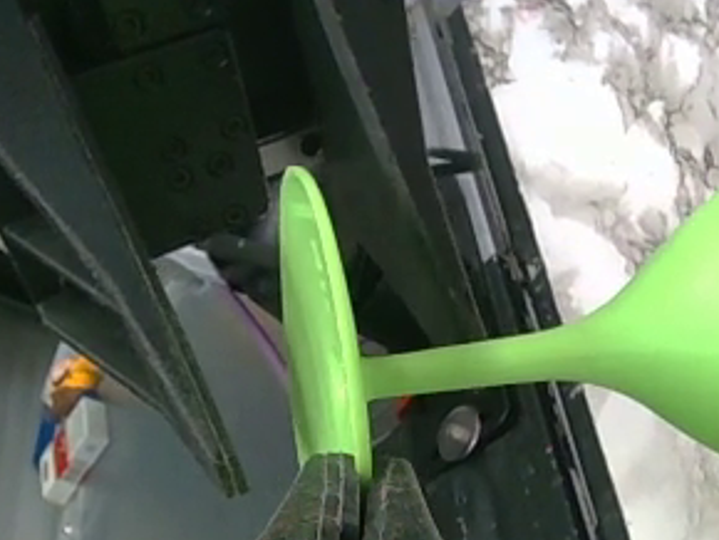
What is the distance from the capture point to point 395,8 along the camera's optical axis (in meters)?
0.192

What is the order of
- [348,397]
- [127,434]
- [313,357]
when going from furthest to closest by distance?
[127,434] > [313,357] > [348,397]

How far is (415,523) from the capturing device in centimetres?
10.7

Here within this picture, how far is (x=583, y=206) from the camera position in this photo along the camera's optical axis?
50.7 cm

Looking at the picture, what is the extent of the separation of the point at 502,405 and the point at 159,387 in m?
0.326

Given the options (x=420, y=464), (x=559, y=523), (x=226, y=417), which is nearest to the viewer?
(x=559, y=523)

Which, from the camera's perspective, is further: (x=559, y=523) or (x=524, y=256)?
(x=524, y=256)

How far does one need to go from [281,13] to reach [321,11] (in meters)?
0.027

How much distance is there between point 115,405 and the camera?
918 mm

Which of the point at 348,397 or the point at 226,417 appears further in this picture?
the point at 226,417

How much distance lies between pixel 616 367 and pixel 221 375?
61.0 cm

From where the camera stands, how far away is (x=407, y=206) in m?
0.186

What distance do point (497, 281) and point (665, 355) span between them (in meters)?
0.375

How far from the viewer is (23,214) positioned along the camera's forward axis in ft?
0.669

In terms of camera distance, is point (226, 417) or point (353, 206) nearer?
point (353, 206)

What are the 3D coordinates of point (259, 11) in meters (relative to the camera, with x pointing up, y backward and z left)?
(0.054, -0.212, 0.021)

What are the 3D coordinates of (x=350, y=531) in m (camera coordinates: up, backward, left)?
(-0.030, -0.108, 0.001)

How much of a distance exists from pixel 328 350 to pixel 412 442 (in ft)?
1.242

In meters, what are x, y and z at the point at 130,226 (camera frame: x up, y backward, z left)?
(0.007, -0.177, 0.041)

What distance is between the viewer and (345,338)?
0.158 meters

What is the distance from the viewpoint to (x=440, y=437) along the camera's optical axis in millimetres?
514

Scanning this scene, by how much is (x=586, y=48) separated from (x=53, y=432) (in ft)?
2.190

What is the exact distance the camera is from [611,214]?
19.20 inches
